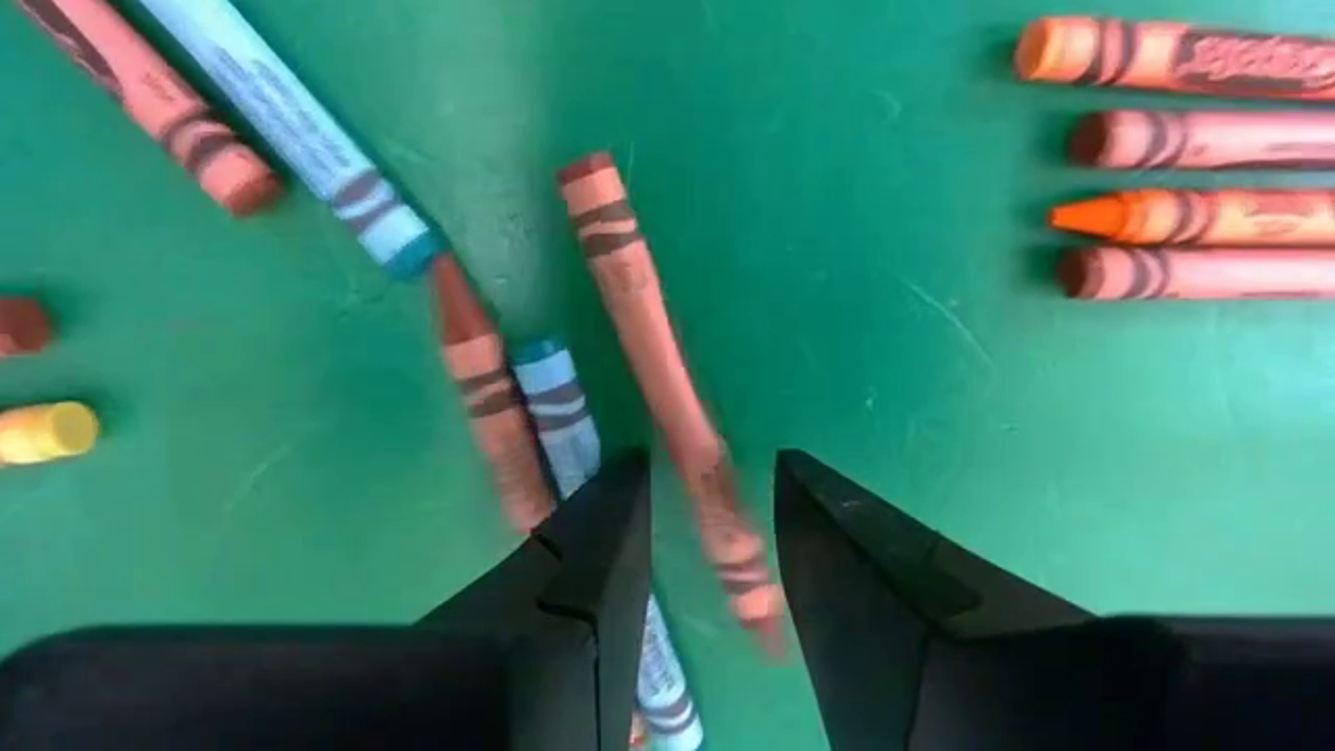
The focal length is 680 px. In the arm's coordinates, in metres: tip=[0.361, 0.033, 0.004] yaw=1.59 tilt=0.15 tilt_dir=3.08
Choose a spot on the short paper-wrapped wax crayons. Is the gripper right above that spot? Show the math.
Short paper-wrapped wax crayons: at (666, 397)
Spot straight below the gripper: (725, 478)
Offset right in the image ~ -0.010 m
Offset up in the image ~ 0.014 m
Image right, in the arm's axes = (cos(yaw), sin(yaw)) = (cos(1.59), sin(1.59)) = (-0.019, 1.000)
Image up, in the arm's axes = (-sin(yaw), cos(yaw)) = (-1.000, -0.019)
Move = offset right * image right + offset up * image up = -0.010 * (-0.019, 1.000) + 0.014 * (-1.000, -0.019) = (-0.014, -0.010) m
New position = tip + move = (0.361, 0.033) + (-0.014, -0.010) = (0.347, 0.023) m
Distance to move = sqrt((-0.014)**2 + (-0.010)**2) = 0.017 m
Lined up (within 0.02 m)? 0.017 < 0.02, so yes
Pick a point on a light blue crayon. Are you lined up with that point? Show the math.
Light blue crayon: at (557, 409)
Spot straight below the gripper: (725, 478)
Offset right in the image ~ -0.027 m
Offset up in the image ~ 0.014 m
Image right, in the arm's axes = (cos(yaw), sin(yaw)) = (cos(1.59), sin(1.59)) = (-0.019, 1.000)
Image up, in the arm's axes = (-sin(yaw), cos(yaw)) = (-1.000, -0.019)
Move = offset right * image right + offset up * image up = -0.027 * (-0.019, 1.000) + 0.014 * (-1.000, -0.019) = (-0.013, -0.027) m
New position = tip + move = (0.361, 0.033) + (-0.013, -0.027) = (0.348, 0.006) m
Distance to move = sqrt((-0.013)**2 + (-0.027)**2) = 0.030 m
Lined up (within 0.02 m)? 0.030 >= 0.02, so no
